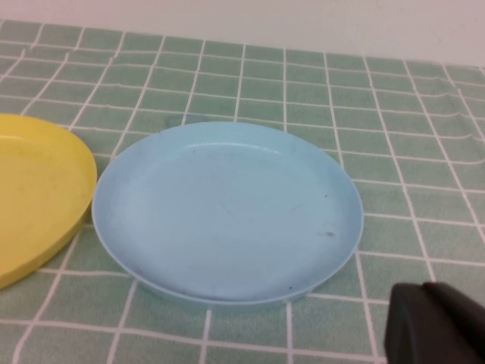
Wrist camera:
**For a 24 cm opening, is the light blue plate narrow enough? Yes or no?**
yes

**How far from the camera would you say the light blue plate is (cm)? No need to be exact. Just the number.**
34

